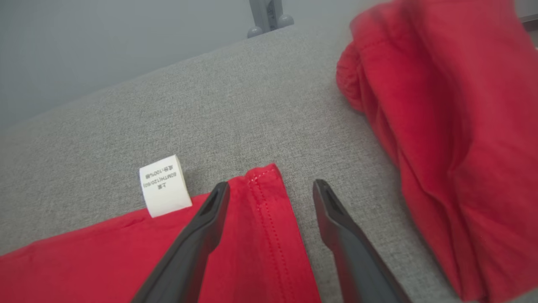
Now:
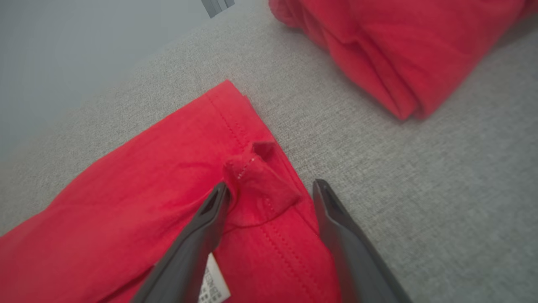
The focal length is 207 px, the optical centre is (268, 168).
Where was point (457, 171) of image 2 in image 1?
out of view
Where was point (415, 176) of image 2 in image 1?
out of view
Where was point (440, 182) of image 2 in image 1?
out of view
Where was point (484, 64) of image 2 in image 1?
out of view
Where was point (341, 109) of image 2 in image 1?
[397, 252]
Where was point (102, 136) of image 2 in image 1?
[122, 169]
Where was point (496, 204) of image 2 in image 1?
out of view
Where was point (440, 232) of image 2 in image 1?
out of view
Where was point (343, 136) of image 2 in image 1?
hidden
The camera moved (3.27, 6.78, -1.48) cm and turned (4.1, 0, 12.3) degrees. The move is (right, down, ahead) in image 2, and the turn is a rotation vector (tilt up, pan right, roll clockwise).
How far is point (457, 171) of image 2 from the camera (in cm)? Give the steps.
Match in image 1: out of view, so can't triangulate
Estimated depth ~ 8.7 cm
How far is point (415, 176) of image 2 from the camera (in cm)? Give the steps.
Match in image 1: out of view, so can't triangulate
Estimated depth ~ 9.0 cm
